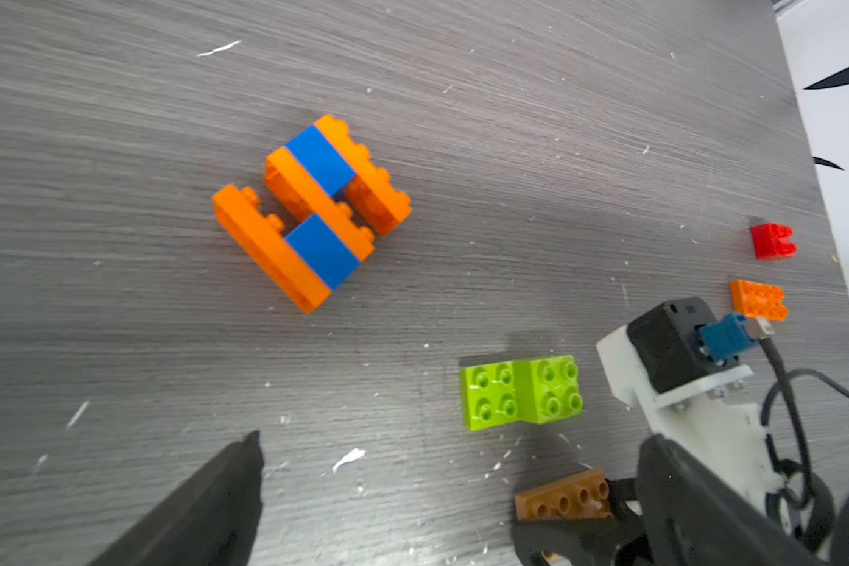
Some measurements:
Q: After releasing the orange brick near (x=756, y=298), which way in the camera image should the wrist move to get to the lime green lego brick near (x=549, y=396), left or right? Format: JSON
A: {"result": "left"}
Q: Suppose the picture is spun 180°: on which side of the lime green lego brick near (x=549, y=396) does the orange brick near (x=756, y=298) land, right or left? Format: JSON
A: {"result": "left"}
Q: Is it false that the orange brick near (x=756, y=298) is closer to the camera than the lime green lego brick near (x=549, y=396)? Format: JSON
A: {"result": "yes"}
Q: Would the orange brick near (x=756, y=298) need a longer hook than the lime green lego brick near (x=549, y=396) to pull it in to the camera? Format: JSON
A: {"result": "yes"}
